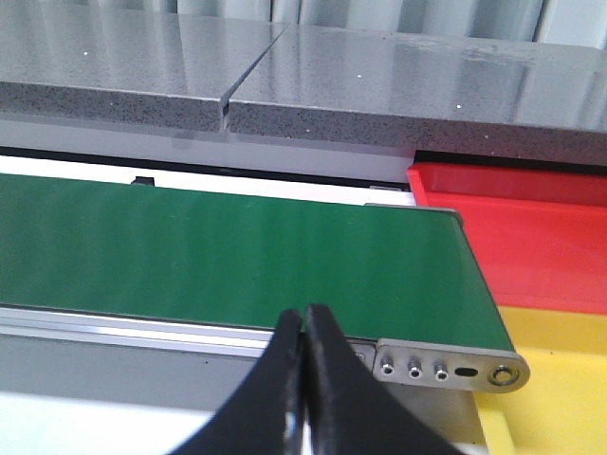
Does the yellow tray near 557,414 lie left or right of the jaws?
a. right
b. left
a
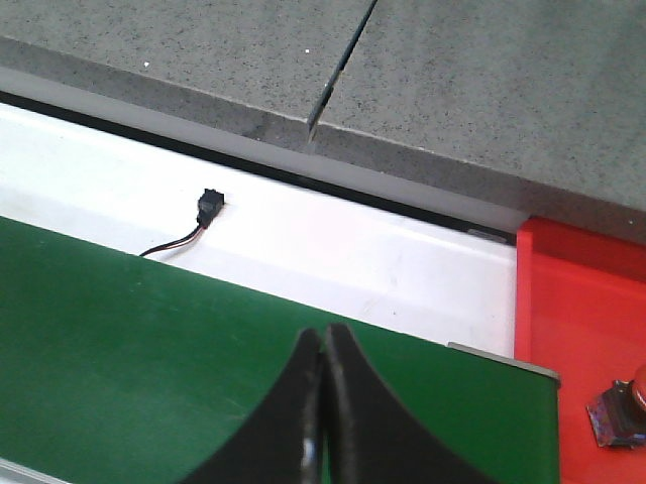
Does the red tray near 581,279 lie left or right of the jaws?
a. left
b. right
b
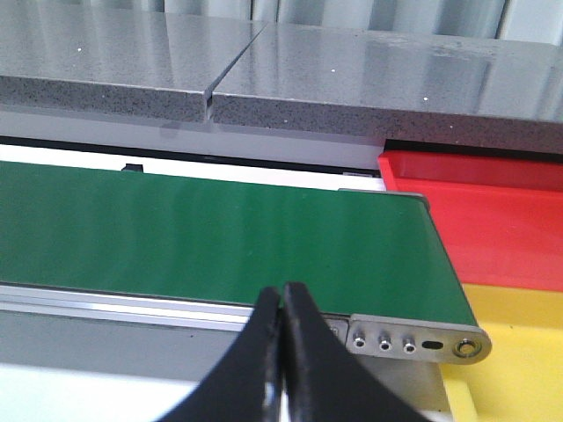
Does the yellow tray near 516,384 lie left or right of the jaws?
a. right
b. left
a
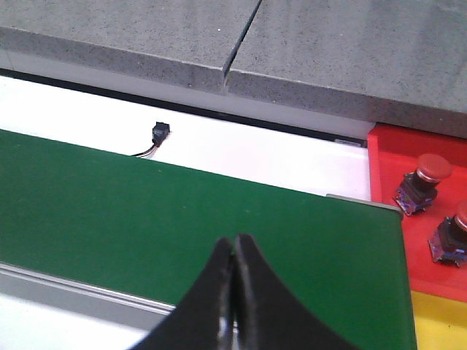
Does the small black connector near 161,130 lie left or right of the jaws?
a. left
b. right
a
